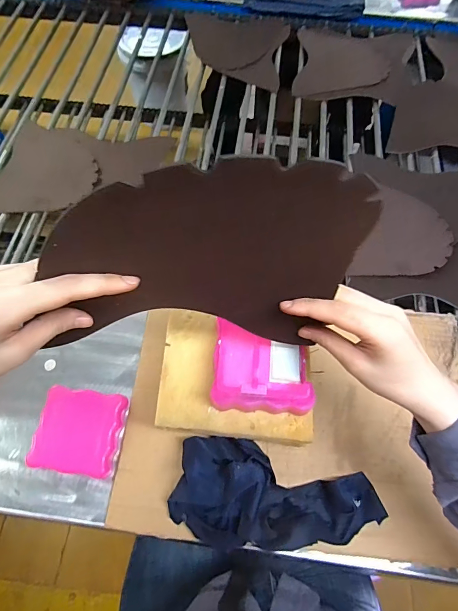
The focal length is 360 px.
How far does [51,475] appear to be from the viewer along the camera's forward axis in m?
0.467

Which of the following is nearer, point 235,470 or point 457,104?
point 235,470

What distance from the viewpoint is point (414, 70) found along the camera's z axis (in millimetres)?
825

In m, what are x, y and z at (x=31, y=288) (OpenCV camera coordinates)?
(-0.116, -0.010, 0.212)

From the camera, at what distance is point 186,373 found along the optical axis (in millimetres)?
414

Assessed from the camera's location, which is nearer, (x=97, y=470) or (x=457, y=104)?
(x=97, y=470)

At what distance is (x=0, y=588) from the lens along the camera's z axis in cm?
98.6

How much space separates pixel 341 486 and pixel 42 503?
1.220 ft

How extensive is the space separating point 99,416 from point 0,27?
101.1cm

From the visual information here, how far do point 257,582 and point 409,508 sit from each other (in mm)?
208

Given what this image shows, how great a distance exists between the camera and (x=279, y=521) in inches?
16.75

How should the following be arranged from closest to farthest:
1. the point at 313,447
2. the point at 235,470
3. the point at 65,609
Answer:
the point at 235,470 < the point at 313,447 < the point at 65,609

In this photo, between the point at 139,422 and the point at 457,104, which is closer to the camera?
the point at 139,422

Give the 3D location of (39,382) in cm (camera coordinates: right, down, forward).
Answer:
(-27.3, 11.2, 52.2)

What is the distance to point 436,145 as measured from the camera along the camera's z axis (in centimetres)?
72.3

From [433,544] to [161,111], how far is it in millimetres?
878

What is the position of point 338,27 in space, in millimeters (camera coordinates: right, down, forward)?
(272, -692, 898)

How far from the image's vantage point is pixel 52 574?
39.52 inches

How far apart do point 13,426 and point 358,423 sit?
467 millimetres

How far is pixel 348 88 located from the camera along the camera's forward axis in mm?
800

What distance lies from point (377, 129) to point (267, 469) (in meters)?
0.696

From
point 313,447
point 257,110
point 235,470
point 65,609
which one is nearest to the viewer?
point 235,470

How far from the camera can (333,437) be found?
0.477m
